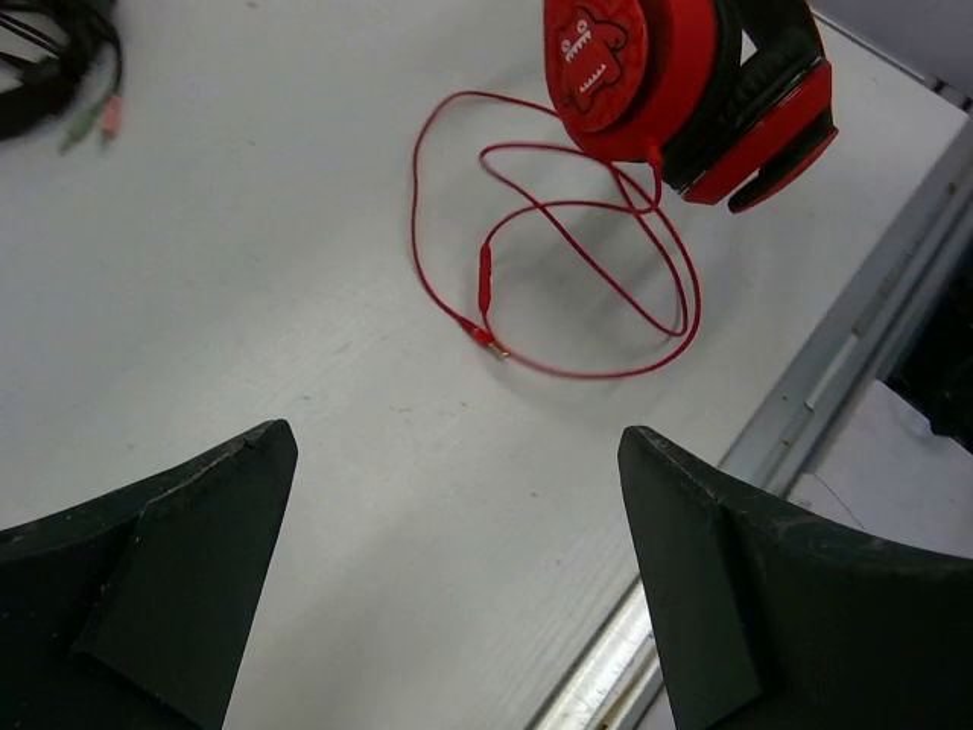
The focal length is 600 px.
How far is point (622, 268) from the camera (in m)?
0.405
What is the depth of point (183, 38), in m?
0.443
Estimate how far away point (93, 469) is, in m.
0.309
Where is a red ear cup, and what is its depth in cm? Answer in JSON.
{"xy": [627, 61], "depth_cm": 24.6}
